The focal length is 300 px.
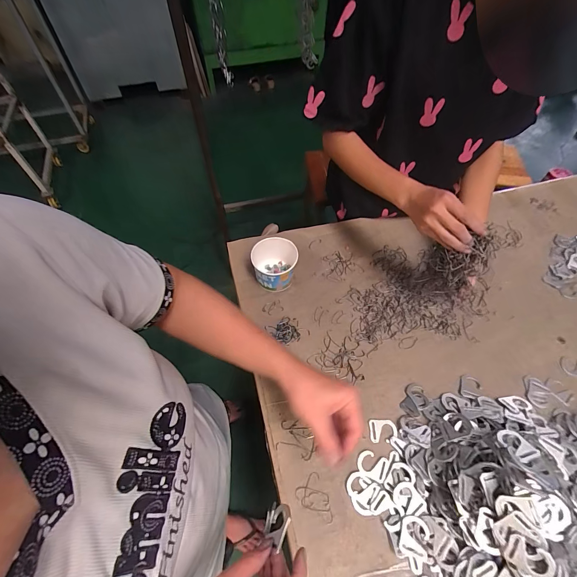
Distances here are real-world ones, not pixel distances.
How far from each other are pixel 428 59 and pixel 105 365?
2.058 ft

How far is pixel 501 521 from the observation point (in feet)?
1.186

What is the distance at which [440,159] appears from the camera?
623 millimetres

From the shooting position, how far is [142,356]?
0.260 m

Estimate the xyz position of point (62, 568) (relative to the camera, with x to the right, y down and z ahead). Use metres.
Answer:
(-0.144, 0.178, 0.192)

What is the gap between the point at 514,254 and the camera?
2.318 feet

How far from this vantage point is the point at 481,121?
56.6cm

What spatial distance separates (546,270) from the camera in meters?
0.678

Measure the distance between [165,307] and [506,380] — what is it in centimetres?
57.7

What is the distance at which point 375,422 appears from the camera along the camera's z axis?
49.6 centimetres

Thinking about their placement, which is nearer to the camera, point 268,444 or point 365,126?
point 268,444

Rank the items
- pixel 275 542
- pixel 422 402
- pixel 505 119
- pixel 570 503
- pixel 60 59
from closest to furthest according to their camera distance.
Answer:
pixel 275 542
pixel 570 503
pixel 422 402
pixel 505 119
pixel 60 59

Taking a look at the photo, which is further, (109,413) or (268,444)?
(268,444)

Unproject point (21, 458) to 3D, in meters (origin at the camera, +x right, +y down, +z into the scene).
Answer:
(-0.159, 0.101, 0.180)

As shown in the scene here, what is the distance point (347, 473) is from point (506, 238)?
2.141 ft

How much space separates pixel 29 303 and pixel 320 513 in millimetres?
442

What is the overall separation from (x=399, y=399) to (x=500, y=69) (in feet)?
1.920

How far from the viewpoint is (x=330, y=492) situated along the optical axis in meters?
0.442

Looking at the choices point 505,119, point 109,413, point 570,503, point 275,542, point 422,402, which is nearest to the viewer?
point 109,413

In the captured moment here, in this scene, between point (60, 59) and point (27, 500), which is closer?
point (27, 500)

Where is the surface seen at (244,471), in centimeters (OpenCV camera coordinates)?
(-15.7, 65.1, 107.8)

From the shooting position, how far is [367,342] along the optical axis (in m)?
0.574

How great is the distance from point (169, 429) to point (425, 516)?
0.378m
